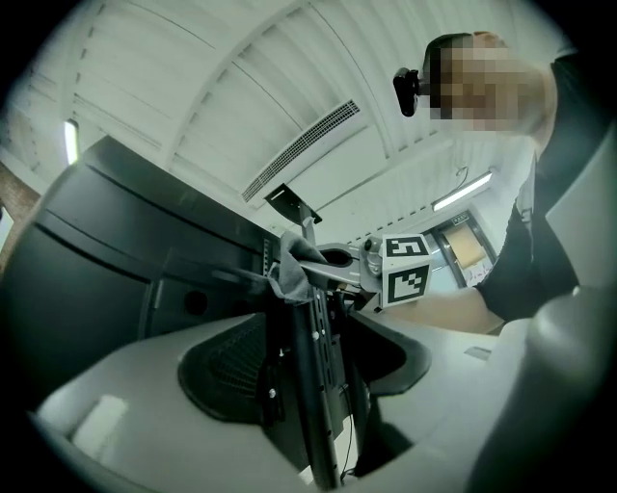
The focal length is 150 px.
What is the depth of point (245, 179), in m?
1.568
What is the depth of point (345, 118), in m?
0.892
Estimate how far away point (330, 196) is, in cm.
158.5
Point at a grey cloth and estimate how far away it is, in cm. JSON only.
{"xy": [287, 279], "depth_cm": 18.1}
